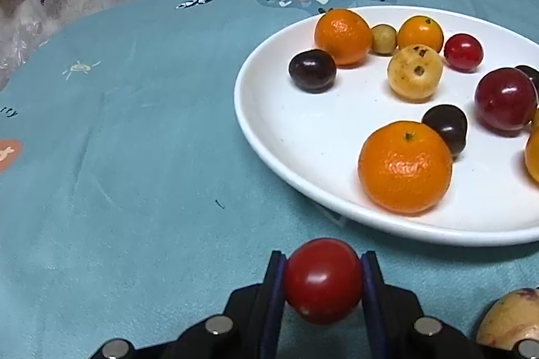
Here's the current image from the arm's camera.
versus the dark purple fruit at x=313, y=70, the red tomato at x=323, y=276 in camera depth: closer
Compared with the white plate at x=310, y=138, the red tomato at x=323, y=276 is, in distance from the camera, closer.
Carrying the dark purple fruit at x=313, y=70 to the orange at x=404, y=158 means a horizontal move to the right in the frame.
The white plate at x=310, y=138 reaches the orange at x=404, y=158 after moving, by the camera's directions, 0.042 m to the right, 0.014 m down and 0.059 m back.
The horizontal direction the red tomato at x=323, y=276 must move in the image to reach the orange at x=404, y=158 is right.
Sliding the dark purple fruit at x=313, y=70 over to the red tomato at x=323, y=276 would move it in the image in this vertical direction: down.
